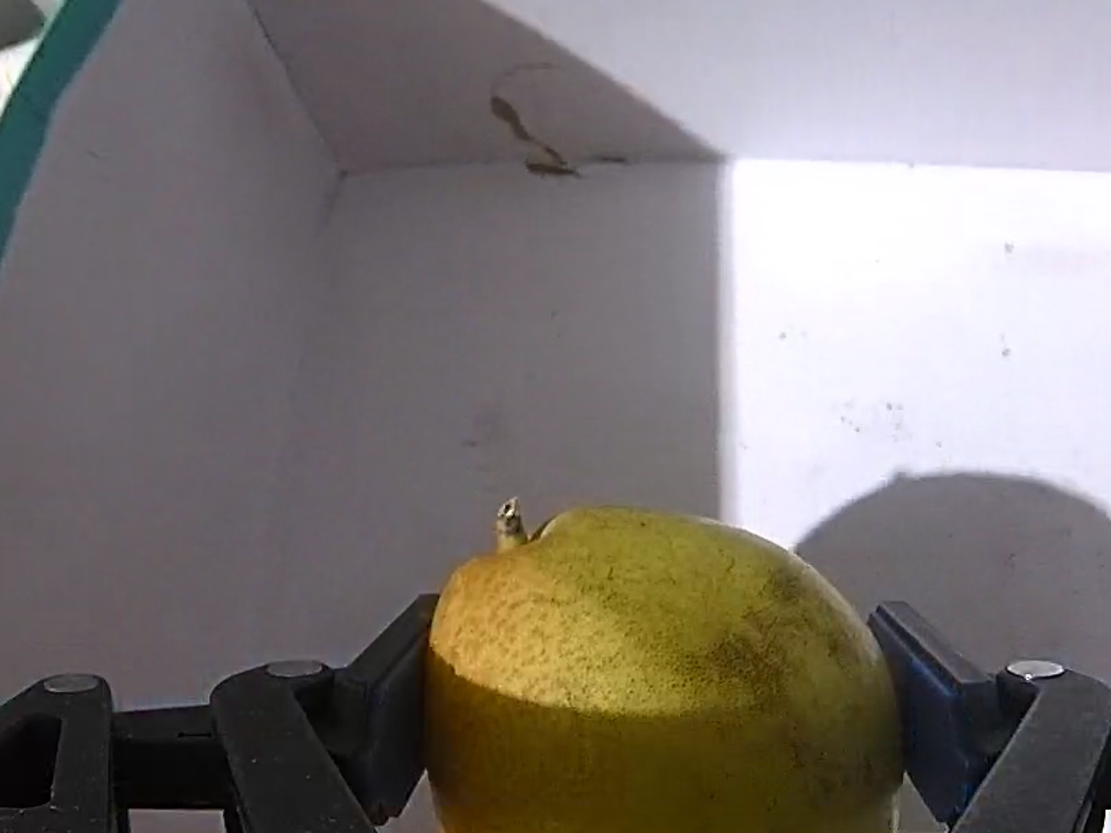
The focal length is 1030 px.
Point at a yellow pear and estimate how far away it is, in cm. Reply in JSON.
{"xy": [660, 709], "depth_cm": 10.3}
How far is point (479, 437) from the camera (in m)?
0.216
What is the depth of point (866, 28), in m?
0.202
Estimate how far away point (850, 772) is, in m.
0.107
